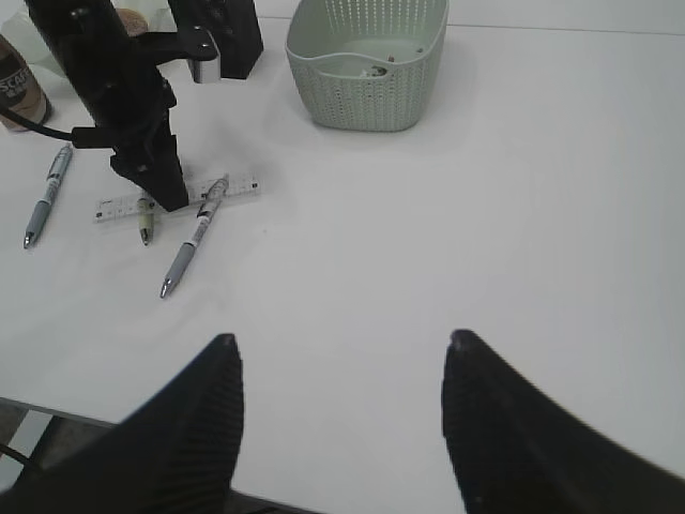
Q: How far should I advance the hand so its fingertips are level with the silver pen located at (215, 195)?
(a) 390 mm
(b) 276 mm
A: a
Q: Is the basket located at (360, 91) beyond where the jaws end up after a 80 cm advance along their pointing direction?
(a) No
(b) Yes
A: a
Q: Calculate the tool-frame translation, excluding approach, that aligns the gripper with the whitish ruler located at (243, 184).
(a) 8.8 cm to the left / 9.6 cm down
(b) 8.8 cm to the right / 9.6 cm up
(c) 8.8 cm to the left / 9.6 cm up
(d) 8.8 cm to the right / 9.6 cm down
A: a
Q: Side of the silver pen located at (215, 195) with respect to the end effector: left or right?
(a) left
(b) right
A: a
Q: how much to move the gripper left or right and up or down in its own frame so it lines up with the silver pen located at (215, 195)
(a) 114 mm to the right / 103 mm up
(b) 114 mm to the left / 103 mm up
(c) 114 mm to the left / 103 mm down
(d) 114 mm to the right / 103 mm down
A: c
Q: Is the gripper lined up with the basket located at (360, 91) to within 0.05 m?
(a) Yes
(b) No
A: a
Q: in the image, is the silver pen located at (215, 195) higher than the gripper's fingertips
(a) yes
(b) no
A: a
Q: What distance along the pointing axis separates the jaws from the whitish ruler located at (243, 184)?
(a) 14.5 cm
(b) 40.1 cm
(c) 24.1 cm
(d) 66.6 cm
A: b
